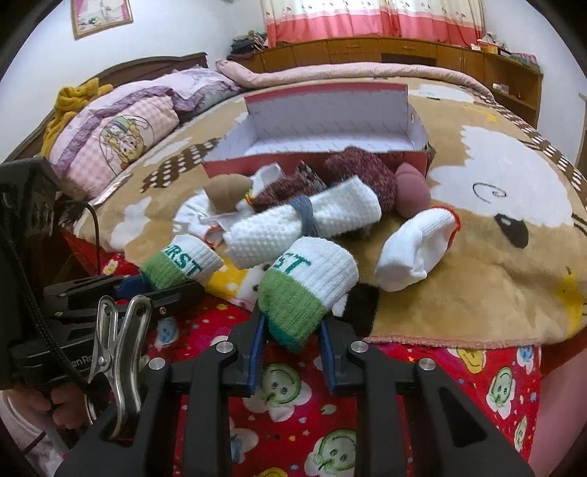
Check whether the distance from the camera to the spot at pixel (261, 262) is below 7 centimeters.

no

